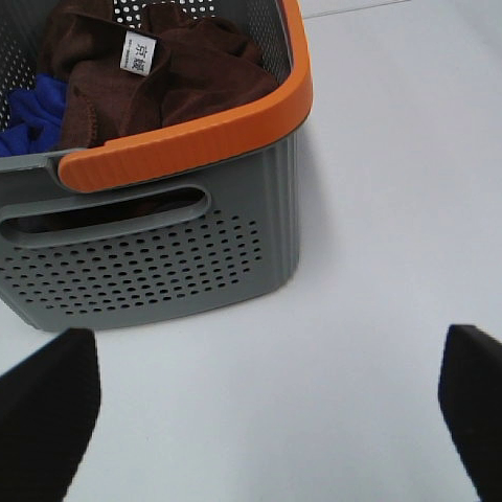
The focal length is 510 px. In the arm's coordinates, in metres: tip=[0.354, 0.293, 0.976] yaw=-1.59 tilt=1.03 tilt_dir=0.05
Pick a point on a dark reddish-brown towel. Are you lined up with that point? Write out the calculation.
Dark reddish-brown towel: at (161, 78)
Going straight down, the gripper lands: below the picture
Error right in the picture ≈ -0.104 m
Error up in the picture ≈ 0.324 m
Picture right, in the arm's axes = (cos(yaw), sin(yaw)) = (cos(-1.59), sin(-1.59)) = (-0.019, -1.000)
Picture up, in the arm's axes = (-sin(yaw), cos(yaw)) = (1.000, -0.019)
Move = error right × picture right + error up × picture up = -0.104 × (-0.019, -1.000) + 0.324 × (1.000, -0.019) = (0.326, 0.098) m
Target = tip + move = (0.354, 0.293) + (0.326, 0.098) = (0.680, 0.391) m
Length of the move = √(0.326² + 0.098²) = 0.340 m
Lined up (within 0.02 m)? 0.340 ≥ 0.02, so no
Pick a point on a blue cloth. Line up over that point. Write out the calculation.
Blue cloth: at (25, 119)
Going straight down, the gripper lands: below the picture
Error right in the picture ≈ -0.231 m
Error up in the picture ≈ 0.312 m
Picture right, in the arm's axes = (cos(yaw), sin(yaw)) = (cos(-1.59), sin(-1.59)) = (-0.019, -1.000)
Picture up, in the arm's axes = (-sin(yaw), cos(yaw)) = (1.000, -0.019)
Move = error right × picture right + error up × picture up = -0.231 × (-0.019, -1.000) + 0.312 × (1.000, -0.019) = (0.316, 0.225) m
Target = tip + move = (0.354, 0.293) + (0.316, 0.225) = (0.670, 0.518) m
Length of the move = √(0.316² + 0.225²) = 0.388 m
Lined up to begin with (within 0.02 m)? 0.388 ≥ 0.02, so no
